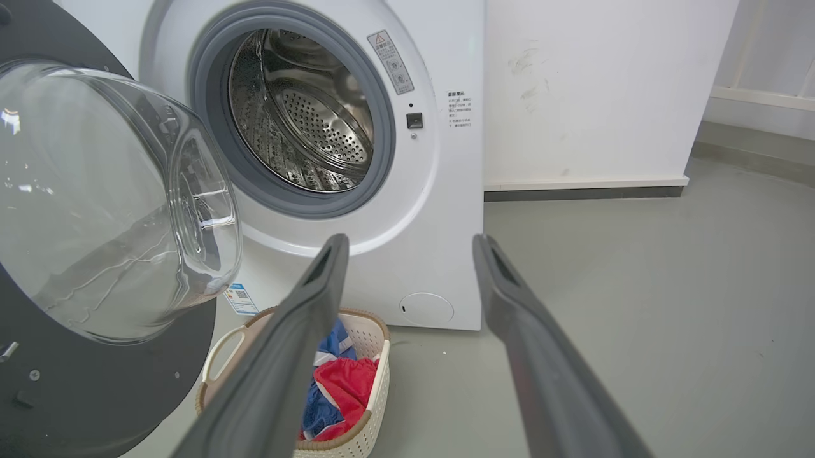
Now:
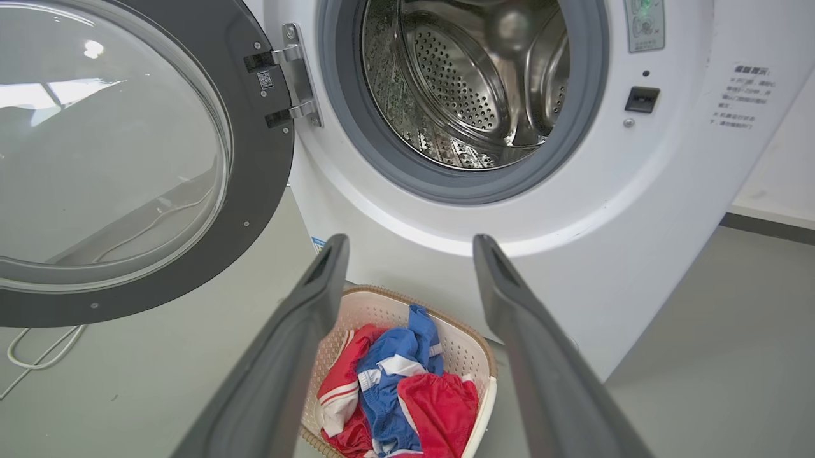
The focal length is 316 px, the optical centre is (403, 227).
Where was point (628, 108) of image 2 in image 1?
[409, 127]
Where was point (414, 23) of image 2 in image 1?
[279, 87]
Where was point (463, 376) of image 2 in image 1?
[374, 357]
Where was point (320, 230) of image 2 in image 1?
[225, 272]
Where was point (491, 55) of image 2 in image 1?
[346, 105]
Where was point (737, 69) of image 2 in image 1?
[449, 94]
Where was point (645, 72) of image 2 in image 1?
[410, 104]
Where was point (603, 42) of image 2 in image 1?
[382, 91]
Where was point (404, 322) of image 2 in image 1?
hidden
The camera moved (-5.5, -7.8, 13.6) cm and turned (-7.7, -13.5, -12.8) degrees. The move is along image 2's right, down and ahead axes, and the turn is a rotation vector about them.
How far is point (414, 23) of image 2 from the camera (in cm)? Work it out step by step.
Match in image 1: (279, 87)
Lens distortion: small
Without the rotation = (279, 87) rotated by (7.7, 13.5, 12.8) degrees = (391, 25)
Shift in x = 391 - 414 = -23 px
Pixels from centre = 391 - 403 = -12 px
Depth = (focal length * move right - pixels from centre * move ahead) / shift = (316 * (-5.5) - (-12) * 13.6) / (-23) = (-1738 - (-163.2)) / (-23) = -1574.8 / (-23) = 68.5 cm
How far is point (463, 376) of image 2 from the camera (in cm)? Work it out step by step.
Match in image 1: (374, 357)
Lens distortion: small
Without the rotation = (374, 357) rotated by (7.7, 13.5, 12.8) degrees = (426, 309)
Shift in y = 309 - 376 = -67 px
Pixels from centre = 309 - 227 = 82 px
Depth = (focal length * move down - pixels from centre * move ahead) / shift = (316 * (-7.8) - 82 * 13.6) / (-67) = (-2464.8 - 1115.2) / (-67) = -3580 / (-67) = 53.4 cm
